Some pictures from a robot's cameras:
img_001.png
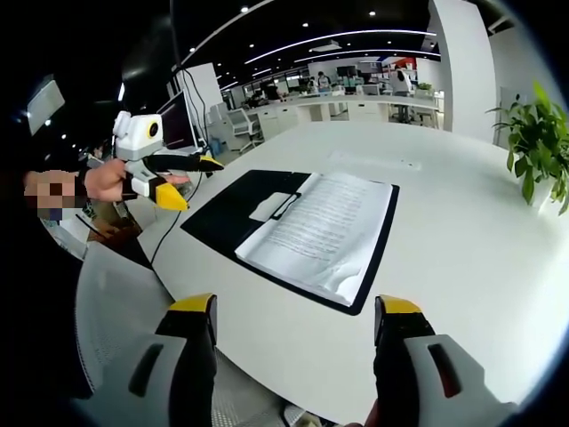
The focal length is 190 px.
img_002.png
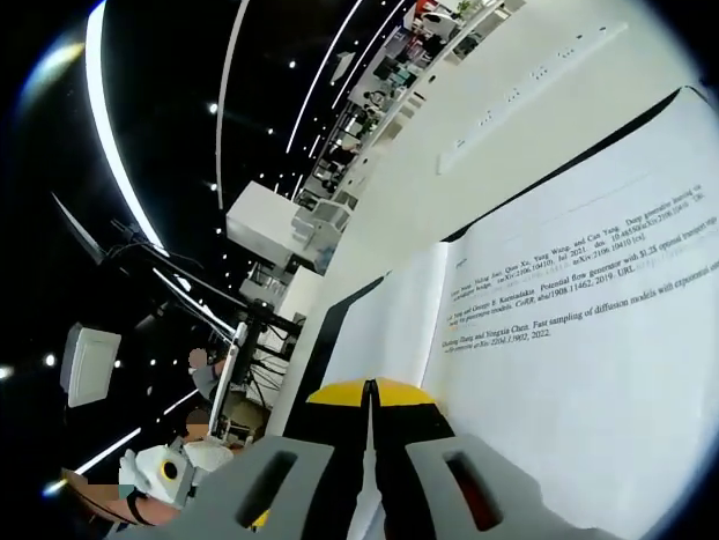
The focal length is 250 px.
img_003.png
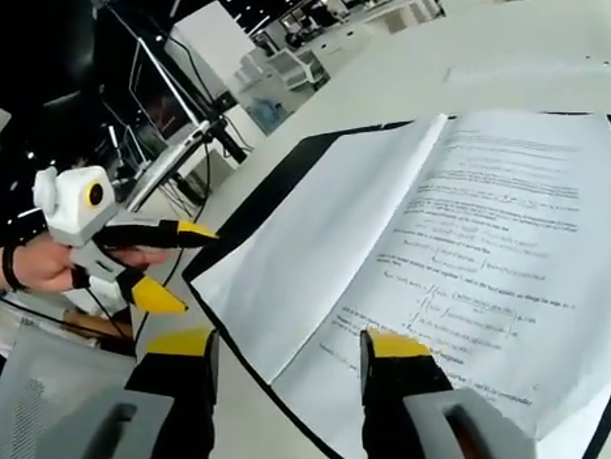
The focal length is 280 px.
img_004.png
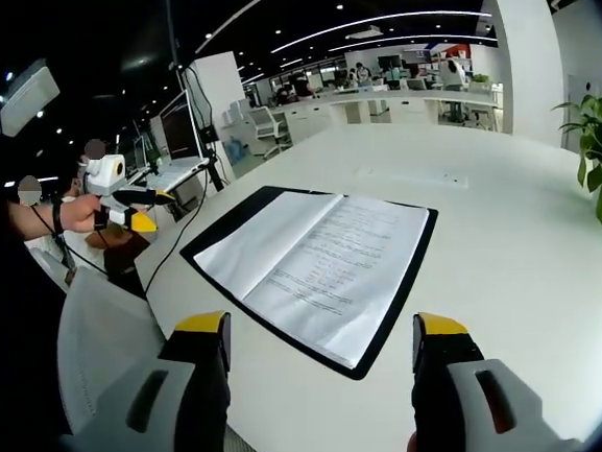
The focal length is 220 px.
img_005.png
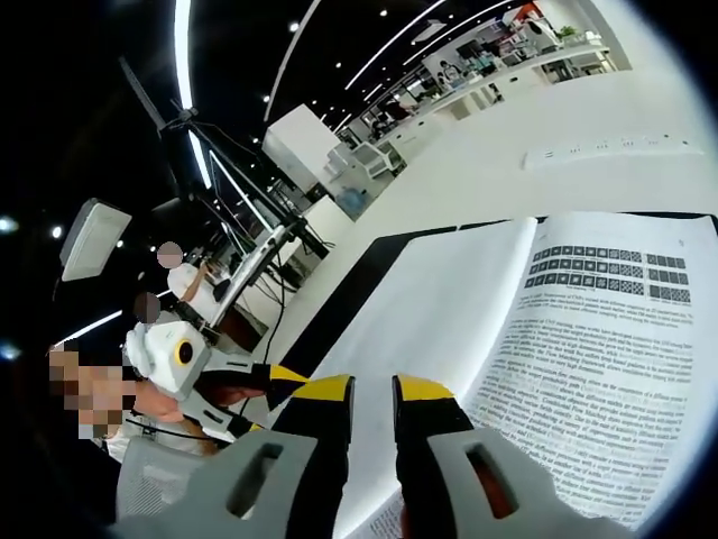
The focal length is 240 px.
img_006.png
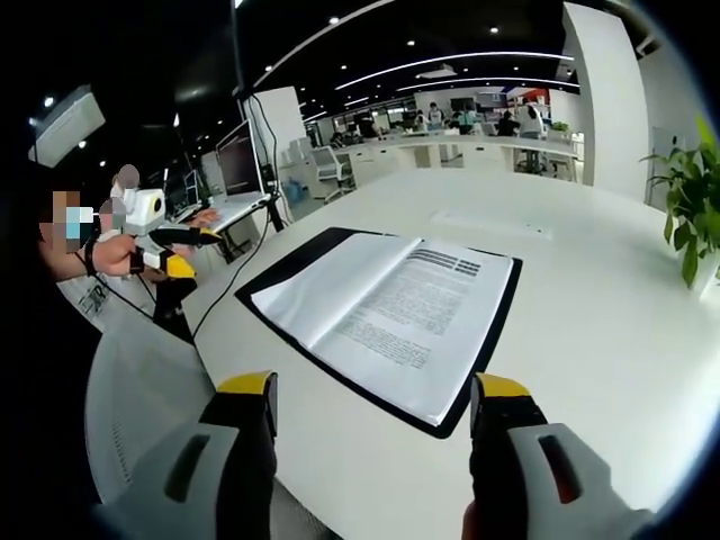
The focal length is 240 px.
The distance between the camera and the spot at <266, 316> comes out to 37.3 centimeters.
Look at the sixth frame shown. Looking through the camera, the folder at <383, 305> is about 32.9 centimeters away.
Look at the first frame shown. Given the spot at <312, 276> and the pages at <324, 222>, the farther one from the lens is the pages at <324, 222>.
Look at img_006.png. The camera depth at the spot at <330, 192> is 353.7 centimeters.
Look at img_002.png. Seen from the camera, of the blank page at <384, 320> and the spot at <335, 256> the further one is the spot at <335, 256>.
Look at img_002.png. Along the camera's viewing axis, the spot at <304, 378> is 32.1 centimeters out.
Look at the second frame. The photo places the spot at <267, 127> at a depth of 377.8 centimeters.
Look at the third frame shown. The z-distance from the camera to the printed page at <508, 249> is 13.2 centimeters.
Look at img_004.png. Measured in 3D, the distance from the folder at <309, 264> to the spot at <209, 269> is 20.2 centimeters.
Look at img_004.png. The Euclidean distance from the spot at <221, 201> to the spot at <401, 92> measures 285.5 centimeters.
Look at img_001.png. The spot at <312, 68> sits 440.1 centimeters from the camera.
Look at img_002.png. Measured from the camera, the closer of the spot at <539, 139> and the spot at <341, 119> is the spot at <539, 139>.
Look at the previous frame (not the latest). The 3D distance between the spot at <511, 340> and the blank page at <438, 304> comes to 8.1 centimeters.
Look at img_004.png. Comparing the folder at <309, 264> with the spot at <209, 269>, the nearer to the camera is the folder at <309, 264>.
